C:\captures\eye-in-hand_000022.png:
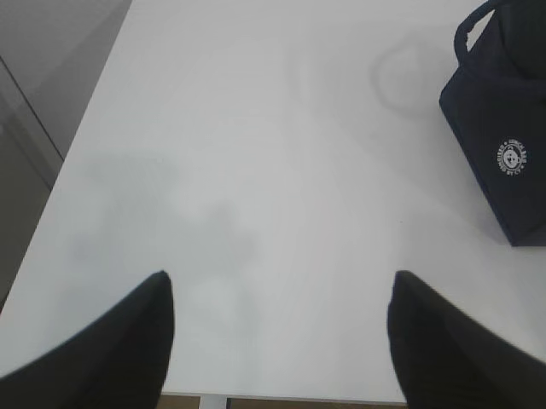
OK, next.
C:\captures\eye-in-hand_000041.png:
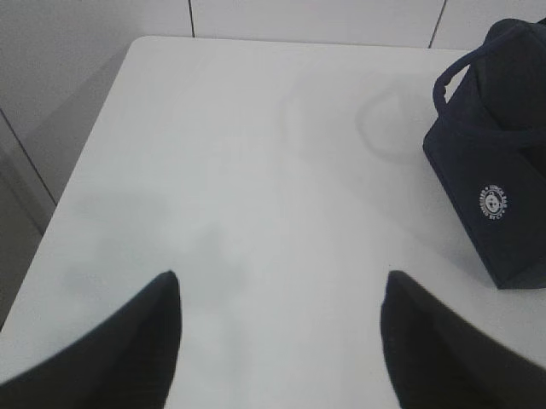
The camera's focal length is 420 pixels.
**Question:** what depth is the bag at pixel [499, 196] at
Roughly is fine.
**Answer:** 343mm or so.

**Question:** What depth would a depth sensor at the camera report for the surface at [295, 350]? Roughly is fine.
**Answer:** About 317mm.

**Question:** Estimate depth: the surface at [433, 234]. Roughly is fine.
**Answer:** Close to 398mm.

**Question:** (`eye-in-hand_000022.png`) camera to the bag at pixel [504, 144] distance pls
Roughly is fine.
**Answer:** 345mm.

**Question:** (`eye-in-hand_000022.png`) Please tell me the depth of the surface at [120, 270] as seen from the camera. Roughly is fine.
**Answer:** Maybe 325mm.

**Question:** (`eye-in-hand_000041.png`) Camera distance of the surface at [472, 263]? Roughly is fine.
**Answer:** The surface at [472, 263] sits about 380mm away.

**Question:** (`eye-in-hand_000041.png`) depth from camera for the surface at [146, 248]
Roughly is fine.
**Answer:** Roughly 367mm from the viewpoint.

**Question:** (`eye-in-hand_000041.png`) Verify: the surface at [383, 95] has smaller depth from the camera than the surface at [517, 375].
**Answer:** No

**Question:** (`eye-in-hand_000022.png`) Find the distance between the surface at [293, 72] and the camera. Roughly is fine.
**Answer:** The surface at [293, 72] sits about 482mm away.

